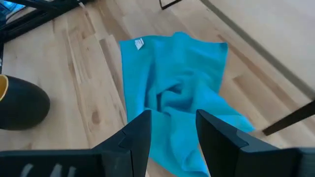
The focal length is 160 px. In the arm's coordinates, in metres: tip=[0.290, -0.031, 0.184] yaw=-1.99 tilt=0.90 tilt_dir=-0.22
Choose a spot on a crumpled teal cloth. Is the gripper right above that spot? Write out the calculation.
Crumpled teal cloth: pixel (173, 98)
Spot straight below the gripper: (193, 153)
Offset right in the image ≈ -0.028 m
Offset up in the image ≈ 0.097 m
Image right, in the arm's axes = (cos(yaw), sin(yaw)) = (cos(-1.99), sin(-1.99)) = (-0.407, -0.913)
Image up, in the arm's axes = (-sin(yaw), cos(yaw)) = (0.913, -0.407)
Move = offset right × image right + offset up × image up = -0.028 × (-0.407, -0.913) + 0.097 × (0.913, -0.407) = (0.100, -0.014) m
Goal = tip + move = (0.290, -0.031) + (0.100, -0.014) = (0.390, -0.045) m
Distance to move = √(0.100² + (-0.014)²) = 0.101 m
Lined up (within 0.02 m)? 0.101 ≥ 0.02, so no
